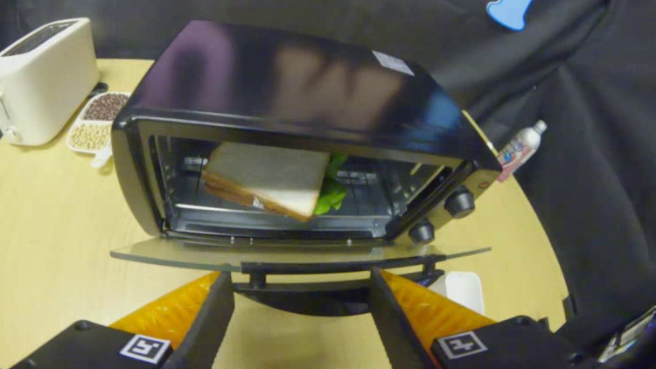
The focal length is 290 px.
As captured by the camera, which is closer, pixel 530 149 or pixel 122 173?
pixel 122 173

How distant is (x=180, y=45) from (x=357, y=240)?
0.30 m

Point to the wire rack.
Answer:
(368,194)

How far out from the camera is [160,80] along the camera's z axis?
171 millimetres

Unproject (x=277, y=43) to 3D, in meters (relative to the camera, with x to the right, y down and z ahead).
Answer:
(-0.051, -0.171, 0.265)

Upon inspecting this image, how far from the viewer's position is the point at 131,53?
0.52 metres

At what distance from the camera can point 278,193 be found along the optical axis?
0.25 m

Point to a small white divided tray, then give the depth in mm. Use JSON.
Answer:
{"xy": [97, 128], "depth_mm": 315}

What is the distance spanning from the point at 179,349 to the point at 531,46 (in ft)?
3.40

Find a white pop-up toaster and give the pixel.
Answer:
(40, 78)

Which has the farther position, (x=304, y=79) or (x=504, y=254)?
(x=504, y=254)

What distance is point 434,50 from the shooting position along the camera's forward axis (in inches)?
25.27

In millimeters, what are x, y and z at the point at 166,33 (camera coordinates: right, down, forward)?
(-372, -401, 501)

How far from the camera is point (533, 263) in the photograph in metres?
0.45

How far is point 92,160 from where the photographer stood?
0.29 meters

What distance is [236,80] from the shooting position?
198 millimetres

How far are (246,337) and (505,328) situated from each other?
24.5 cm

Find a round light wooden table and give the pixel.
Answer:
[36,251]

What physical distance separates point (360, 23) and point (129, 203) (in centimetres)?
62.7

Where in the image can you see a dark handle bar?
[311, 268]

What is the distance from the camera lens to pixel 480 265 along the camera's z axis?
411mm

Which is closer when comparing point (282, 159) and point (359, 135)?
point (359, 135)

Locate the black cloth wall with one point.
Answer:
(631, 128)
